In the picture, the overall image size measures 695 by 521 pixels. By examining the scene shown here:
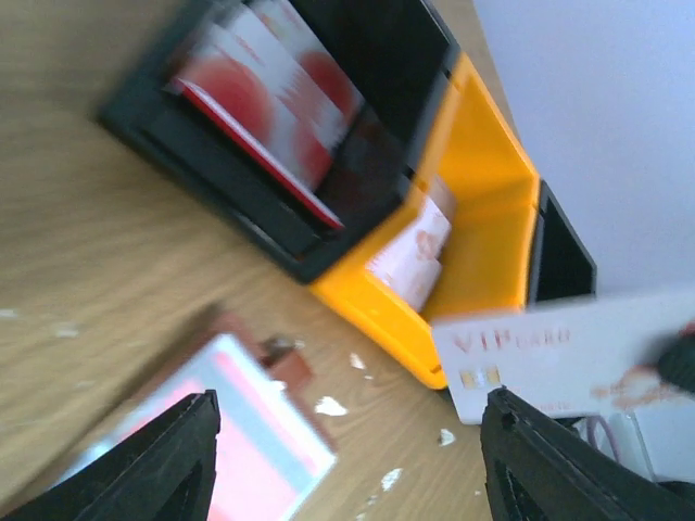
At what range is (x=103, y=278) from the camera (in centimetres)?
17.9

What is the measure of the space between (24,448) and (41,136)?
4.76 inches

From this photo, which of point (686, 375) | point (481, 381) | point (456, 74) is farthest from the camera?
point (456, 74)

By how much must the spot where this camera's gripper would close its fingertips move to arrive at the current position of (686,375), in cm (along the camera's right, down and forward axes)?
(9.4, -0.4, 2.2)

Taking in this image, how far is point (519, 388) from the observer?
15.7 centimetres

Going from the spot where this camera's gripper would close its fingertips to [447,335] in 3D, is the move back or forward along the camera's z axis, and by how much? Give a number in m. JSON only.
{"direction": "forward", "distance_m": 0.059}

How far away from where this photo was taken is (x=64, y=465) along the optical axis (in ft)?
0.52

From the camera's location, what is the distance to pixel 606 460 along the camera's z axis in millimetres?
61

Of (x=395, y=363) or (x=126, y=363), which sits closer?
(x=126, y=363)

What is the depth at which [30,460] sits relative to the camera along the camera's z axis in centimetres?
15.3

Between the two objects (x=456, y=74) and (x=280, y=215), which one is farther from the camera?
(x=456, y=74)

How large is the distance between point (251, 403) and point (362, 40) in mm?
232

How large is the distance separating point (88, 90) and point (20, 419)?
5.43 inches

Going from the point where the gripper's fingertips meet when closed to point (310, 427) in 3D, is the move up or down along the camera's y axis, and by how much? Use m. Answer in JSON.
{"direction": "down", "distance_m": 0.048}

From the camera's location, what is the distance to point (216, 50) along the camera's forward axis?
0.727 ft

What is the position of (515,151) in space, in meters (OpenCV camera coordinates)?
(0.124, -0.083, 0.309)

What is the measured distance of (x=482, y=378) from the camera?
159 millimetres

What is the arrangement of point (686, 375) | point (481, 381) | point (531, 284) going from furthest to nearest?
point (531, 284) → point (481, 381) → point (686, 375)

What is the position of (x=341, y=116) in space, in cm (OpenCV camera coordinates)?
(-0.3, -9.9, 28.3)

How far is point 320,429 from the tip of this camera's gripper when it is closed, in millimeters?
161

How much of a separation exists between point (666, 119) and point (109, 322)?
1.862ft

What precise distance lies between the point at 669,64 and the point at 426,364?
0.44 m

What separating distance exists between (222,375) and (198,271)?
0.172ft

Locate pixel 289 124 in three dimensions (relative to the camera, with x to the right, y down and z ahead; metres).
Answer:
(-0.033, -0.082, 0.249)

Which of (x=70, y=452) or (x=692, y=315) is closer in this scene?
(x=692, y=315)

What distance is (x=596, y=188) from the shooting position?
0.53 metres

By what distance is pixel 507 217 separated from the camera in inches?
12.20
